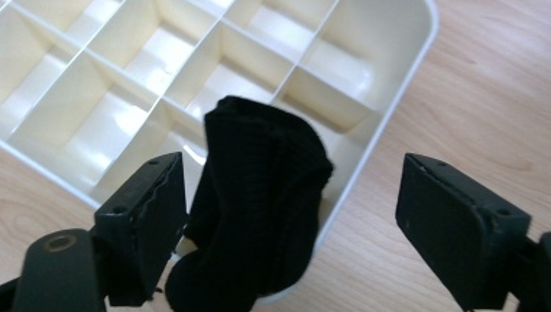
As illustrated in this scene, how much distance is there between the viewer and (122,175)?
19.0 centimetres

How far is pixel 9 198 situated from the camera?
0.687ft

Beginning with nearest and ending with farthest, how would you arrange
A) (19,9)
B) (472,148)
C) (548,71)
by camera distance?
1. (19,9)
2. (472,148)
3. (548,71)

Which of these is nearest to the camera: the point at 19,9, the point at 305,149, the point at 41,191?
the point at 305,149

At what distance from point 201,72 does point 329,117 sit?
0.320 ft

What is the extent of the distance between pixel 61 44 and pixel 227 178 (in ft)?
0.582

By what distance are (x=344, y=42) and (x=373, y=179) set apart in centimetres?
10.8

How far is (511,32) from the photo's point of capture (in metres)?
0.273

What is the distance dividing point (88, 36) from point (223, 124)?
0.599ft

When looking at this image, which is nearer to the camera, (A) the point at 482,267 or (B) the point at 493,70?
(A) the point at 482,267

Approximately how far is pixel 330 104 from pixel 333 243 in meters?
0.098

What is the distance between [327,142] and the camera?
9.23 inches

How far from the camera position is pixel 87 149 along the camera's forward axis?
0.713ft

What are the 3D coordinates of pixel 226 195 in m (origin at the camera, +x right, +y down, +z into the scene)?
(-0.020, 0.016, 0.127)

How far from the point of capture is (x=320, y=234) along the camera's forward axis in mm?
149

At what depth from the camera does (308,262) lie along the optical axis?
0.475 feet

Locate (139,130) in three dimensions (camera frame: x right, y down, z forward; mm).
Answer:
(-79, -15, 179)

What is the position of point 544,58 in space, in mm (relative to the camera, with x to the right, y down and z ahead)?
(227, -83, 271)

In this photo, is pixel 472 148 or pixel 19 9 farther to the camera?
pixel 472 148

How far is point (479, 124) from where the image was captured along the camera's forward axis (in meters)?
0.254

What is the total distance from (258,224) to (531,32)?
0.302 metres

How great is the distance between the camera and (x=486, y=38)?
27.0 centimetres

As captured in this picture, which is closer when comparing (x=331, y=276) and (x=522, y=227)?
(x=522, y=227)
